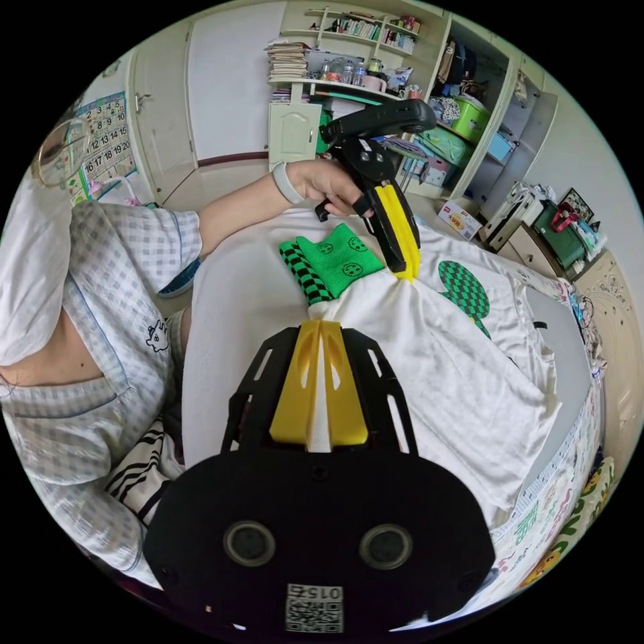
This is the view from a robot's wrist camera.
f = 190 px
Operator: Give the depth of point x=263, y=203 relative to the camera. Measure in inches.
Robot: It's about 11.3 in away.
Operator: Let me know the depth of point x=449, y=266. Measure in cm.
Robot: 37.1 cm from the camera.
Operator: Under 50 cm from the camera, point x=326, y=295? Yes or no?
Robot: yes
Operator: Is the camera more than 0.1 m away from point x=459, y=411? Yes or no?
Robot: yes
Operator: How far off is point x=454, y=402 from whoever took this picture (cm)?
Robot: It's about 22.4 cm away.
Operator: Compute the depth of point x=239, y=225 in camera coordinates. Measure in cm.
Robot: About 30.8 cm.
